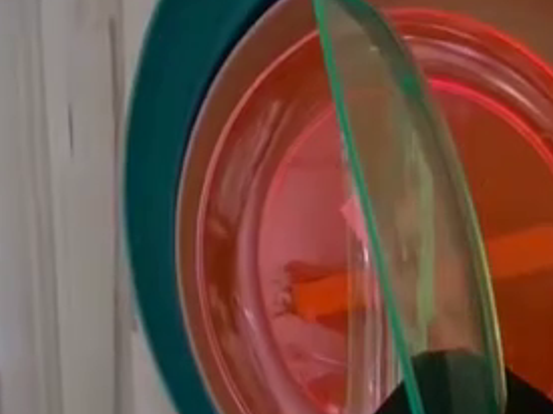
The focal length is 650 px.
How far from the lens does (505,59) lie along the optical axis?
0.551 ft

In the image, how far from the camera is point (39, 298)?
37.7 centimetres

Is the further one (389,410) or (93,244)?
(93,244)

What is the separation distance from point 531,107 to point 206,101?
10.8cm

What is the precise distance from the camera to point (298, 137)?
0.213 meters

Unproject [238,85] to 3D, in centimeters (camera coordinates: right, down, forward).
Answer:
(-1.1, -3.9, 22.0)

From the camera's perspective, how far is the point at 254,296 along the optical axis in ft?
0.735

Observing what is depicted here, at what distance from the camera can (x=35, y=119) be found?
37.2 cm

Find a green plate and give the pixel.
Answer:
(431, 288)

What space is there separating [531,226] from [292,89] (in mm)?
88

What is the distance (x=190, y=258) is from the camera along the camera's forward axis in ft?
0.777

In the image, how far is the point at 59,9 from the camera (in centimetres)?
35.5

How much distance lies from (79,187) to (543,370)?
25.7 centimetres

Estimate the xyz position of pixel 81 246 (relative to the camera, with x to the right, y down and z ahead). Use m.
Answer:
(-0.095, 0.021, 0.351)

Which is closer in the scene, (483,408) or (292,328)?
(483,408)

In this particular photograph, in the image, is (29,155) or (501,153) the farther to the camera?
(29,155)

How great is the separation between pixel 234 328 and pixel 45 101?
194 mm

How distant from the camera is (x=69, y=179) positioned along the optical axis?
355mm
